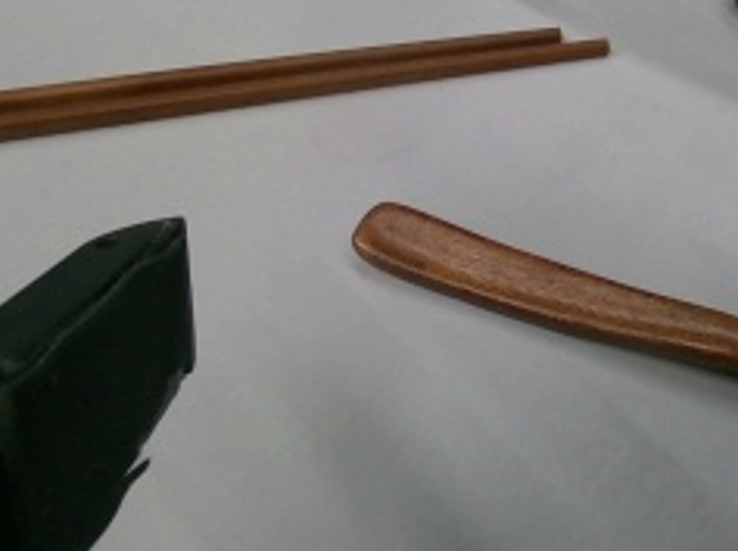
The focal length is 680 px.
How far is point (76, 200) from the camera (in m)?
0.19
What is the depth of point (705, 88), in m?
0.18
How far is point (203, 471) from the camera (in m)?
0.13
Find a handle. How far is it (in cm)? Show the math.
Position in the image: (434, 253)
Edge pixels: (587, 334), (604, 281)
Size in pixels = sqrt((604 - 587)^2 + (334 - 281)^2) = 56 px
Real size: about 1.2 cm
Depth = focal length * real size / size in pixels = 680 * 1.2 / 56 = 14.6 cm
